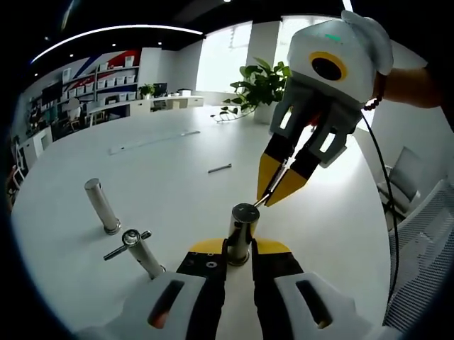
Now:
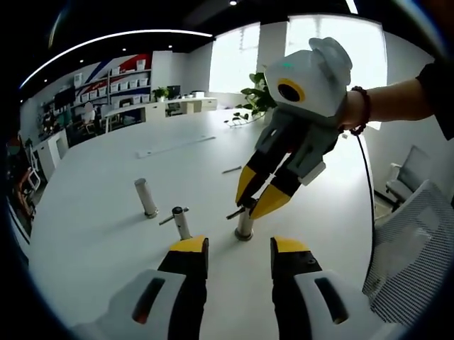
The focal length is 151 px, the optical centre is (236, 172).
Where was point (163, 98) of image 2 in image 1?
[149, 95]
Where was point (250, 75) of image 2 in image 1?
[241, 68]
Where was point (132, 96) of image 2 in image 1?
[118, 93]
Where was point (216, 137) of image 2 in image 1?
[201, 132]
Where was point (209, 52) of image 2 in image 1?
[198, 50]
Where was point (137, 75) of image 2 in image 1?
[125, 72]
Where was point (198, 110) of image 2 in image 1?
[184, 107]
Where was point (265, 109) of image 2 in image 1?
[256, 103]
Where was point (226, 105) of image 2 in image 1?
[212, 103]
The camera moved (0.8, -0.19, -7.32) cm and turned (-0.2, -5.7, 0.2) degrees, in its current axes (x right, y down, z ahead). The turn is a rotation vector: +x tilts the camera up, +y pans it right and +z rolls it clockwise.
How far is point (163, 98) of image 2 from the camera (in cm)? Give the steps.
In image 1: (149, 95)
Lens distortion: too large to triangulate
Depth ≈ 263.2 cm
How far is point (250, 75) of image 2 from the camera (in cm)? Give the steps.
In image 1: (241, 68)
Lens distortion: too large to triangulate
Depth ≈ 73.5 cm
